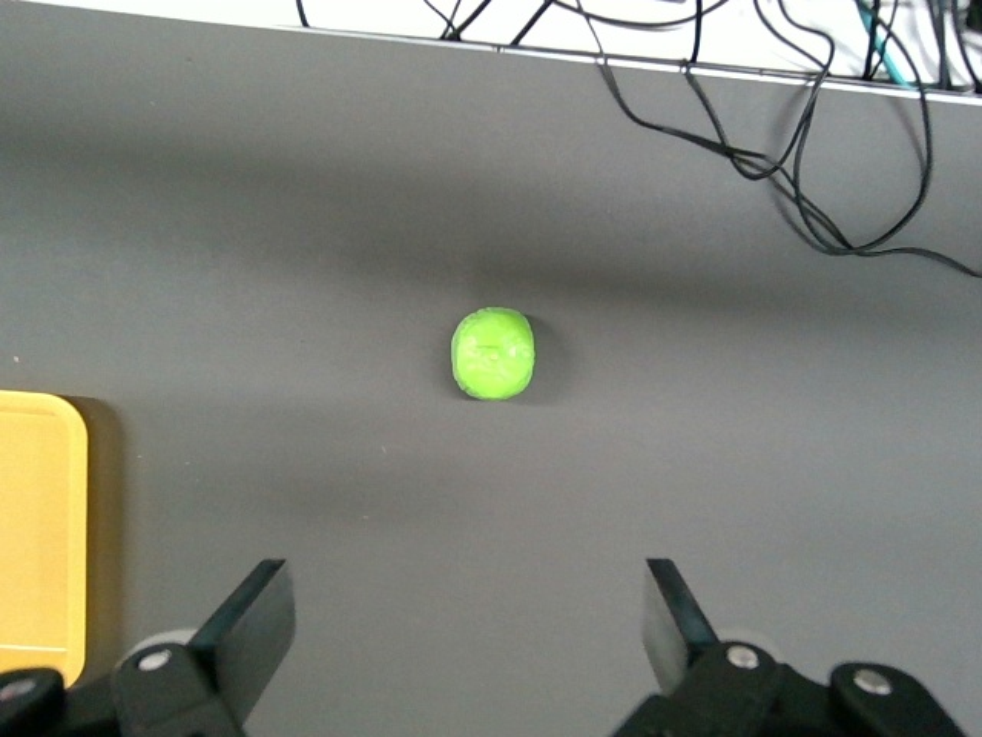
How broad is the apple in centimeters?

The real-world width of the apple is close to 6.4 cm.

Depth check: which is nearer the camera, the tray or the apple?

Of the tray and the apple, nearest the camera position is the apple.

